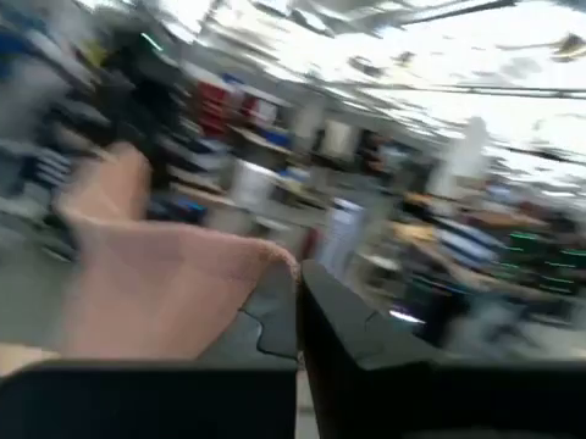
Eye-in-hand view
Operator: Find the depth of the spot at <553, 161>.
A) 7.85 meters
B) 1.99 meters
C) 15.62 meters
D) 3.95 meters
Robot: D) 3.95 meters
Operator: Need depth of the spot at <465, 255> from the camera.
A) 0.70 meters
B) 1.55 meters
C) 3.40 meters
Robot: C) 3.40 meters
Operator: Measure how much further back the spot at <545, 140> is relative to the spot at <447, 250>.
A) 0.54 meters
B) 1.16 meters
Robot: A) 0.54 meters
